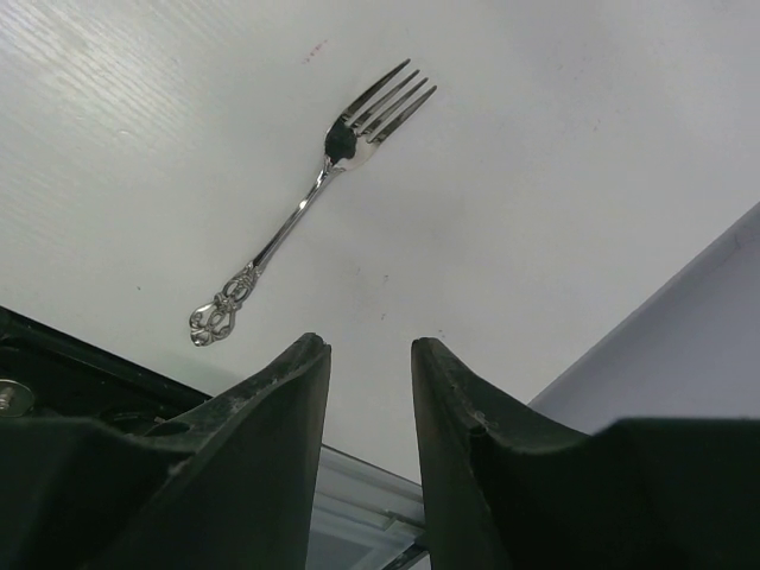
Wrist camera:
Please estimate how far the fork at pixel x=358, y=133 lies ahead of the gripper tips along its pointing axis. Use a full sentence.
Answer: The fork at pixel x=358, y=133 lies ahead of the gripper tips, along the gripper axis, by 13.6 cm.
